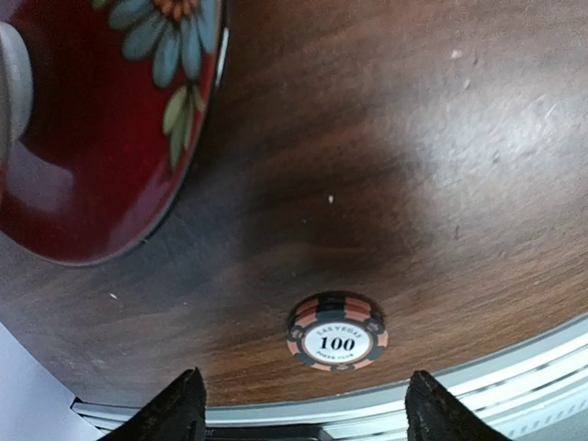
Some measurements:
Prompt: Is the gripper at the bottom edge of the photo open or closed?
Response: The gripper is open, with its two fingers spread apart.

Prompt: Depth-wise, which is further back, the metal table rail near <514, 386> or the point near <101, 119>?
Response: The metal table rail.

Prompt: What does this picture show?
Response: A dark wooden surface with a round casino-style chip and part of a glossy red dish decorated with flowers, seen above two black gripper fingers.

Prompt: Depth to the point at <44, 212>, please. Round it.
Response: 9 centimeters.

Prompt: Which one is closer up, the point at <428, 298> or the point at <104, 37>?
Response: The point at <104, 37>.

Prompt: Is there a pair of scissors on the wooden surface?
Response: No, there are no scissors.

